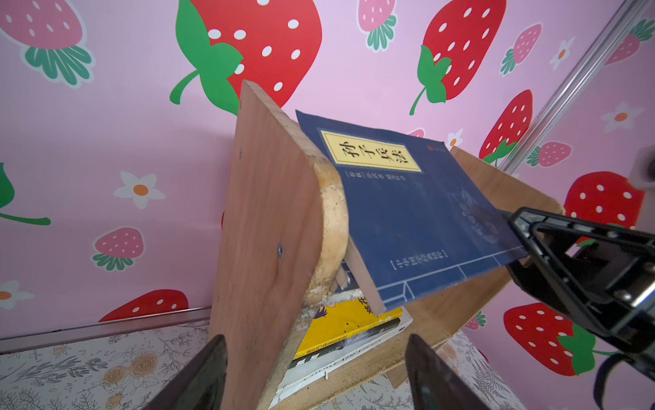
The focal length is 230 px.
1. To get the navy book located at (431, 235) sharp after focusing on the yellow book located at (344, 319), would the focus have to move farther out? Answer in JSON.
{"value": "no"}
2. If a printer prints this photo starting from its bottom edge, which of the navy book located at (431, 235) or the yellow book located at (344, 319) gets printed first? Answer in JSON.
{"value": "the yellow book"}
